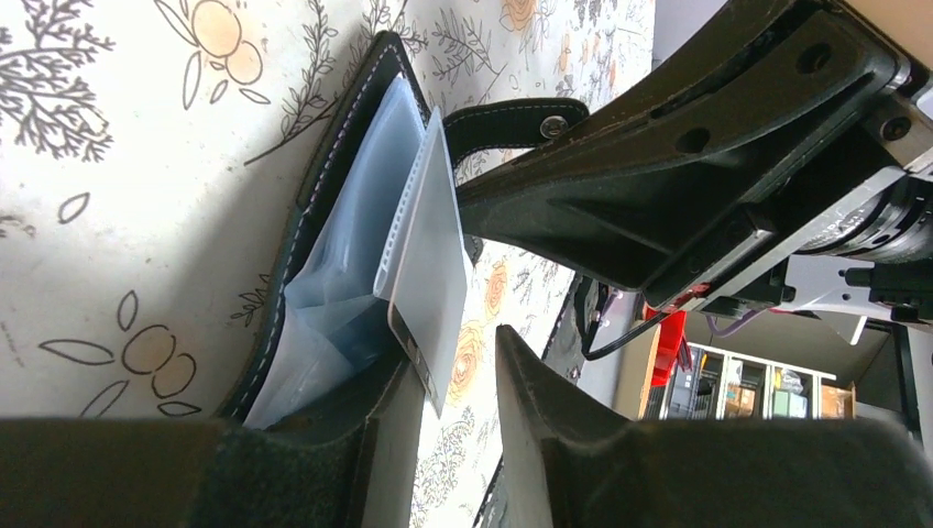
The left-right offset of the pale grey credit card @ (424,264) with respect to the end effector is 1 cm left.
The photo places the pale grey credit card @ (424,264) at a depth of 12 cm.
